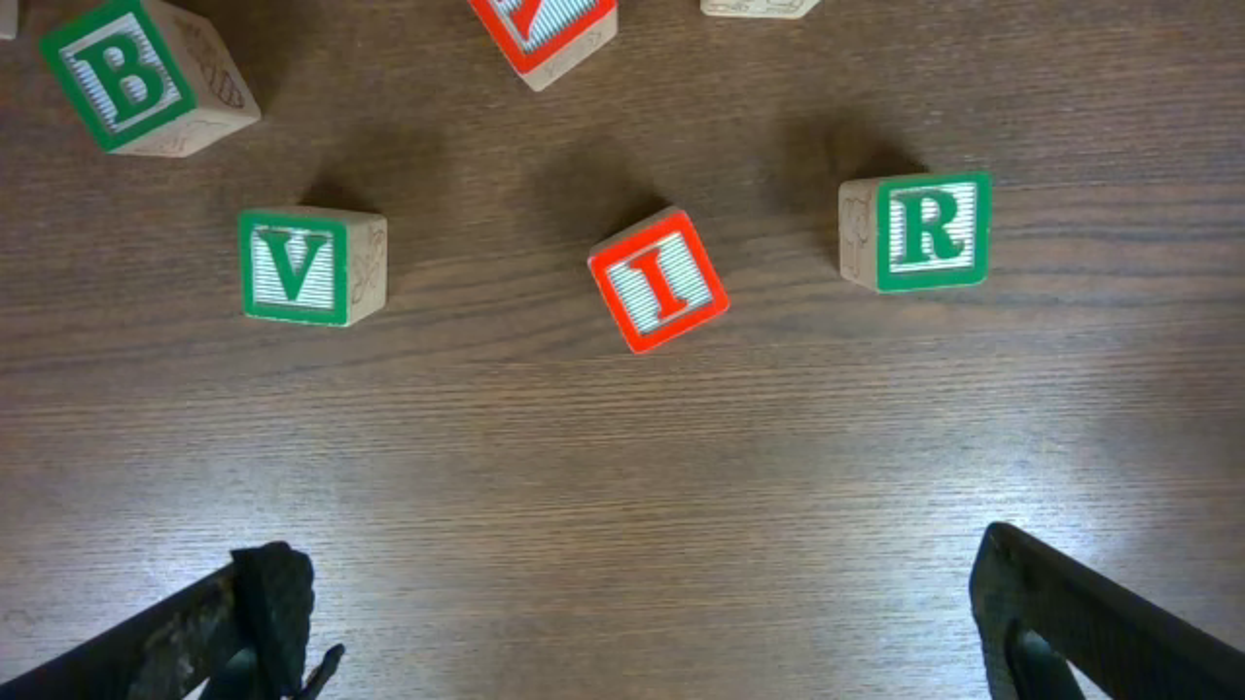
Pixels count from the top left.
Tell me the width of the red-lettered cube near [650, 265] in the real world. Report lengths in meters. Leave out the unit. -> 0.030
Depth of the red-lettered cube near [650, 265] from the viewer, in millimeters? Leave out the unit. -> 171
